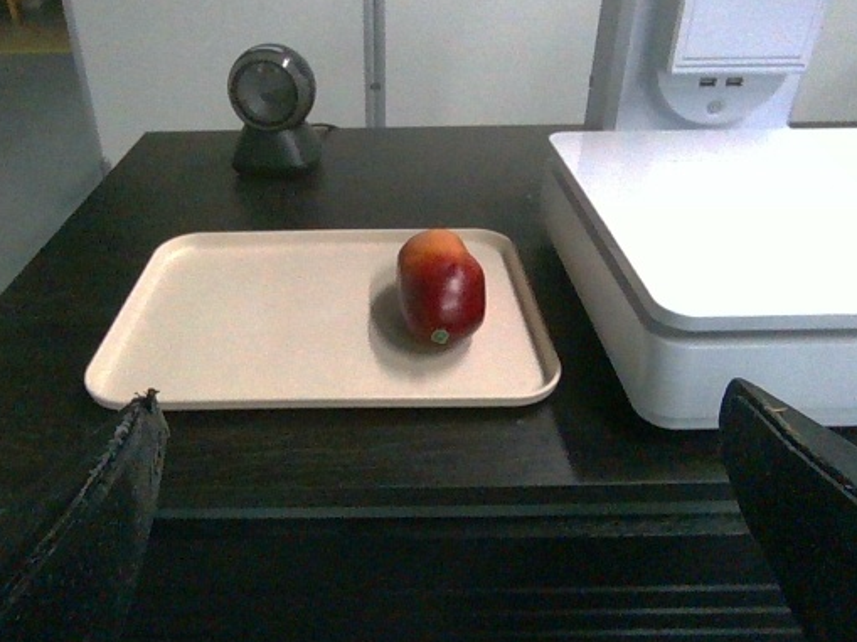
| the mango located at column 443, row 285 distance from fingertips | 13 inches |
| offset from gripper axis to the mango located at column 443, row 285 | right by 1 inch, then down by 6 inches |
